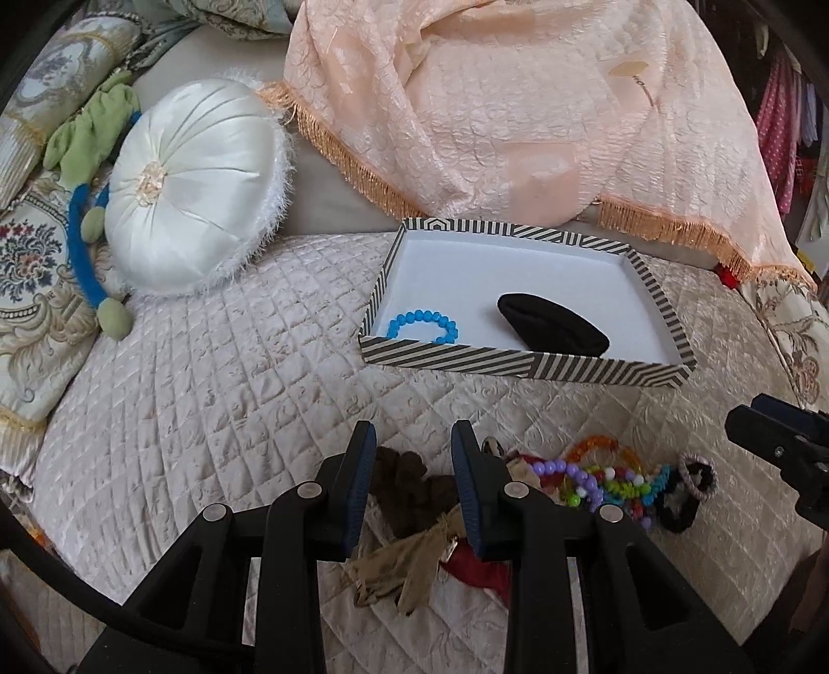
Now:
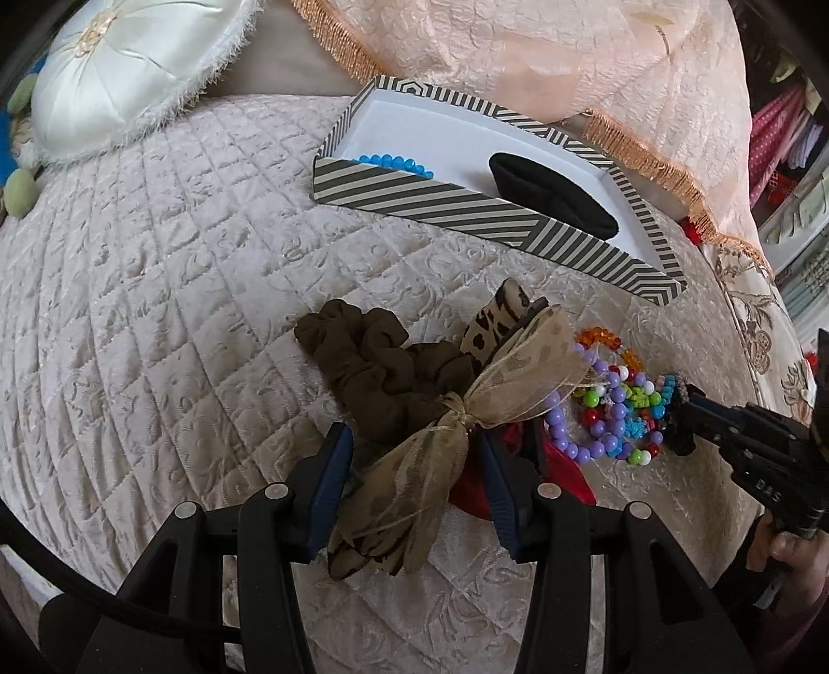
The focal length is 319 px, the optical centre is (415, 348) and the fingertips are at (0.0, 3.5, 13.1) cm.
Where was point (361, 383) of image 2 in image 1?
[393, 502]
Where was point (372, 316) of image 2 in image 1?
[402, 459]
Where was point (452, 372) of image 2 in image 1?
[450, 498]
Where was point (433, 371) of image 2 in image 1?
[438, 496]
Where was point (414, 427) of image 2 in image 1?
[416, 531]
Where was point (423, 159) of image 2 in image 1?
[447, 309]
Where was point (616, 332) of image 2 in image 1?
[617, 433]
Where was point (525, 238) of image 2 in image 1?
[529, 370]
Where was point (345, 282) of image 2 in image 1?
[390, 430]
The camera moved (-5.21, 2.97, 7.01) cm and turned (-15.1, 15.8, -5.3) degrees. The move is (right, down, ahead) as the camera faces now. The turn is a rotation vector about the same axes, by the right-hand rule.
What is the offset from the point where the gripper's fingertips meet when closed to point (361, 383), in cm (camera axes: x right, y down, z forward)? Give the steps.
Match in image 1: (393, 502)
Lens distortion: small
With the camera's turn undone = (393, 502) rotated by (15.1, -15.8, 5.3) degrees = (296, 407)
Disparity in x = 296 - 361 = -65 px
Pixels from centre = 296 - 415 = -119 px
Depth = (focal length * move right - pixels from centre * move ahead) / disparity = (319 * (-5.21) - (-119) * 7.01) / (-65) = (-1661.99 - (-834.19)) / (-65) = -827.8 / (-65) = 12.7 cm
Right of the camera = (x - centre x) * depth / focal length = (361 - 415) * 12.7 / 319 = -2.1 cm
Down from the camera = (y - centre y) * depth / focal length = (383 - 348) * 12.7 / 319 = 1.4 cm
From the fingertips = (right, down, depth) - fingertips = (-2.1, 1.4, 12.7) - (0.0, 3.5, 13.1) = (-2.1, -2.1, -0.4) cm
Between the fingers? no
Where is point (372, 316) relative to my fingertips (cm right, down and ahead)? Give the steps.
Match in image 1: (402, 459)
Lens distortion: small
With the camera's turn undone = (402, 459) rotated by (15.1, -15.8, 5.3) degrees = (307, 368)
Disparity in x = 307 - 372 = -65 px
Pixels from centre = 307 - 415 = -108 px
Depth = (focal length * move right - pixels from centre * move ahead) / disparity = (319 * (-5.21) - (-108) * 7.01) / (-65) = (-1661.99 - (-757.08)) / (-65) = -904.91 / (-65) = 13.9 cm
Right of the camera = (x - centre x) * depth / focal length = (372 - 415) * 13.9 / 319 = -1.9 cm
Down from the camera = (y - centre y) * depth / focal length = (316 - 348) * 13.9 / 319 = -1.4 cm
From the fingertips = (right, down, depth) - fingertips = (-1.9, -1.4, 13.9) - (0.0, 3.5, 13.1) = (-1.9, -4.9, 0.8) cm
Between the fingers? no
